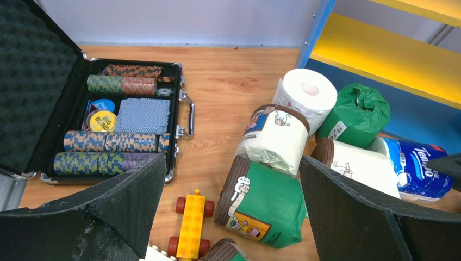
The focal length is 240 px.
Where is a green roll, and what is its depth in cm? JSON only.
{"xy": [357, 119], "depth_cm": 42.4}
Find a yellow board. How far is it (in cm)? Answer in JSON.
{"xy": [389, 58], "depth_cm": 50.4}
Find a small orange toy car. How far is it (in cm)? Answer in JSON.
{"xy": [187, 247], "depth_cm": 34.9}
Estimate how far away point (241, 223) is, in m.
0.334
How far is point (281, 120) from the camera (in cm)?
41.4
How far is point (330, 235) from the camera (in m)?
0.105
